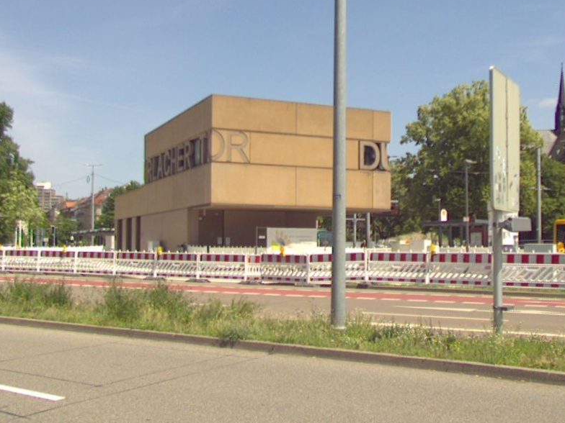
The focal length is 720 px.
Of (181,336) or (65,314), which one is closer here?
(181,336)

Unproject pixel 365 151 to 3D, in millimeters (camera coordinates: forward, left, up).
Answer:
(34548, -3971, 2809)

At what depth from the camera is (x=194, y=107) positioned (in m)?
33.3

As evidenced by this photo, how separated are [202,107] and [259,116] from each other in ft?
8.42

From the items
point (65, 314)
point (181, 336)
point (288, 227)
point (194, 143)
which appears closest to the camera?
point (181, 336)

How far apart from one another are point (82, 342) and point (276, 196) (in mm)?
22318

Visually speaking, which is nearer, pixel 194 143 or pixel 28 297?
pixel 28 297

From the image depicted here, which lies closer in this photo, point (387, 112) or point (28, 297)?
point (28, 297)

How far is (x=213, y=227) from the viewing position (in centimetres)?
3478

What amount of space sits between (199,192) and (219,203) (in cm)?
178

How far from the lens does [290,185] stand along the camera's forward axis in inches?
1282

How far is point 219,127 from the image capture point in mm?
31253

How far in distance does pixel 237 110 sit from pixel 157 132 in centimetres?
935

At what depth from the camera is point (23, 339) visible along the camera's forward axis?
10.6 meters

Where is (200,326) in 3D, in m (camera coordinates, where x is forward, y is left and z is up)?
(10.29, 1.17, -1.61)

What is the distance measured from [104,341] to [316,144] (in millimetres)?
23792

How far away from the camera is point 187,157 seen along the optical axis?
113 feet

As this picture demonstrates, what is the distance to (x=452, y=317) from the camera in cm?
1427

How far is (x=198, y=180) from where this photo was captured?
1279 inches

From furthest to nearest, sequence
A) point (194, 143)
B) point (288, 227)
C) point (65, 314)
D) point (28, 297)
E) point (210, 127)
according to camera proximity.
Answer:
1. point (288, 227)
2. point (194, 143)
3. point (210, 127)
4. point (28, 297)
5. point (65, 314)

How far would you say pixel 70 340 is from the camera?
33.9 feet

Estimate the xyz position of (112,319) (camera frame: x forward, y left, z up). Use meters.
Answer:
(10.78, 2.57, -1.57)

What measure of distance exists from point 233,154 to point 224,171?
34.8 inches
